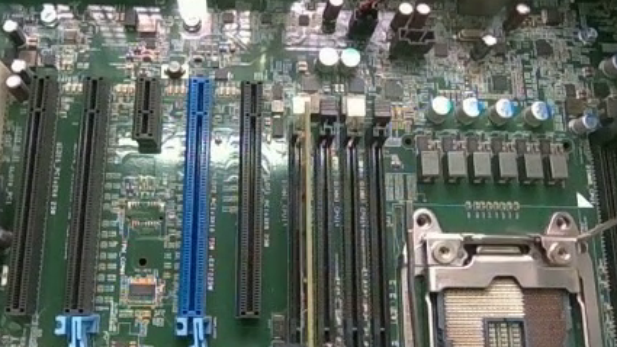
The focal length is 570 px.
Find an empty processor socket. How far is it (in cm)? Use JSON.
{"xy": [507, 336], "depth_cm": 21.1}
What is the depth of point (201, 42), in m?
0.237
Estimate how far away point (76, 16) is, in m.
0.237
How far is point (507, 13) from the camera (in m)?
0.247
